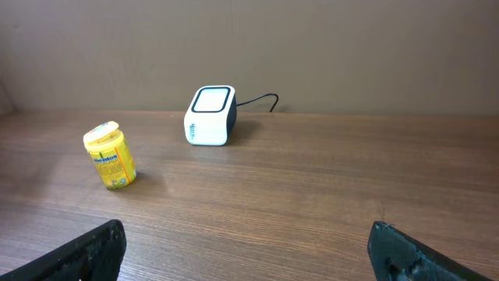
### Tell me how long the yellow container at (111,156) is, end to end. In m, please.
0.105 m

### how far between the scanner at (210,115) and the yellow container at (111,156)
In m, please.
0.191 m

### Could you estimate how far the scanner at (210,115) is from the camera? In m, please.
0.498 m

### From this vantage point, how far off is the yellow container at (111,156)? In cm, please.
39.0 cm

